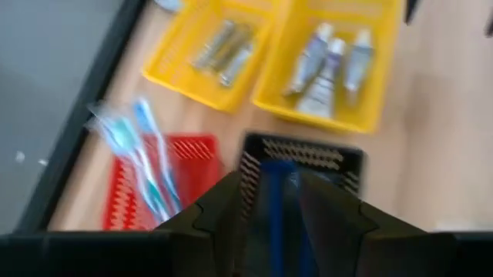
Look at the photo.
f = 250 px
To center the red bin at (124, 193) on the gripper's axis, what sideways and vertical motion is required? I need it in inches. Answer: left: 5.3, down: 3.1
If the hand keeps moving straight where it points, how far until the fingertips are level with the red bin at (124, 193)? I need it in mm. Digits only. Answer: 118
